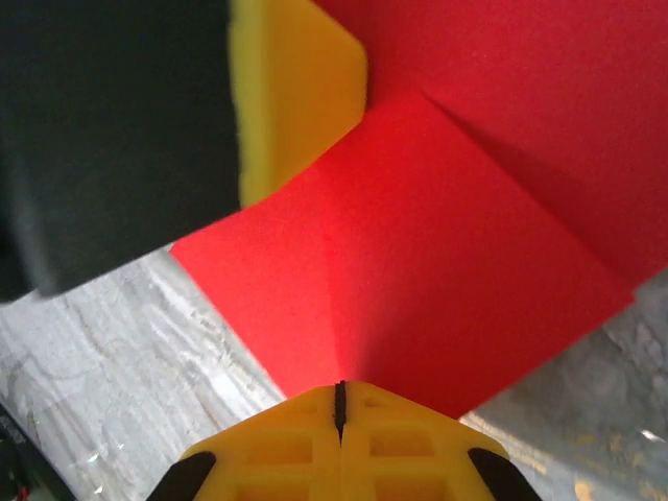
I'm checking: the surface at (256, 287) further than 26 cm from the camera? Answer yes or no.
no

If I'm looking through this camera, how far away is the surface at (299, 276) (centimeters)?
Its depth is about 11.4 cm.

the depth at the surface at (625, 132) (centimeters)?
Close to 6.6 cm.

